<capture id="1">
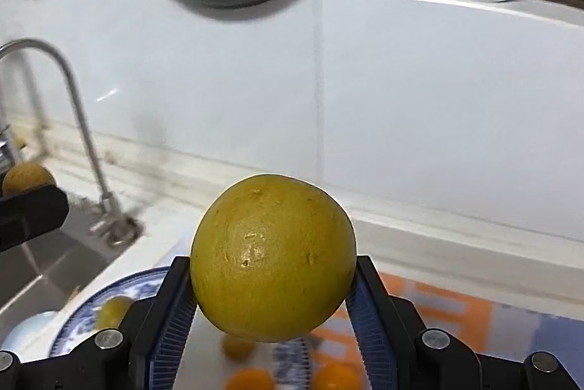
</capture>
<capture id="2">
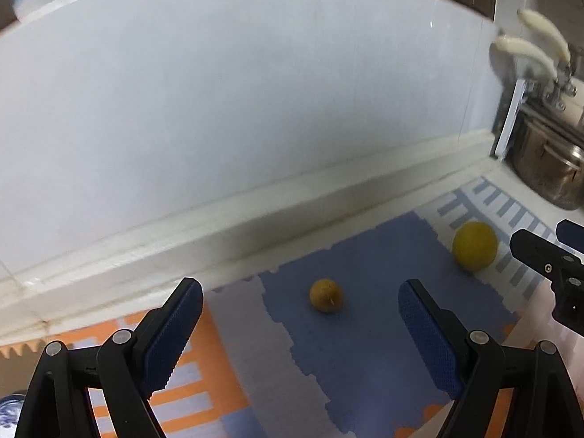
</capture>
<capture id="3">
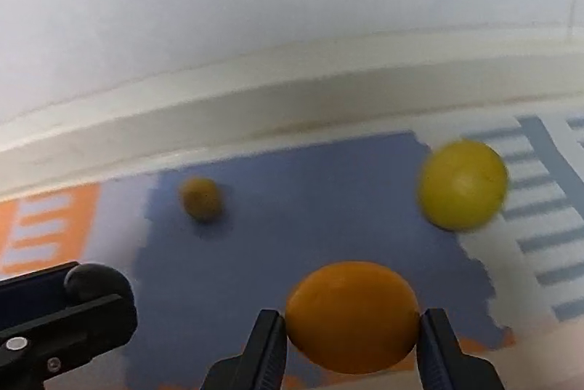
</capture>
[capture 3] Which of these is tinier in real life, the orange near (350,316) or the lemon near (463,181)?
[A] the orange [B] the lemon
A
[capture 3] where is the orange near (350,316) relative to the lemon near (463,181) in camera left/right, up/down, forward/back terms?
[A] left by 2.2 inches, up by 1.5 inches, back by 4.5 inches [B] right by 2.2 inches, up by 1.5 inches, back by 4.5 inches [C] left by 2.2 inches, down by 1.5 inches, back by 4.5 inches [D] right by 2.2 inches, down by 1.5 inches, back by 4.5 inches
C
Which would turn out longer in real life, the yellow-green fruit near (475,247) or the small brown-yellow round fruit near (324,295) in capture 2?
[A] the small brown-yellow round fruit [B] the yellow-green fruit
B
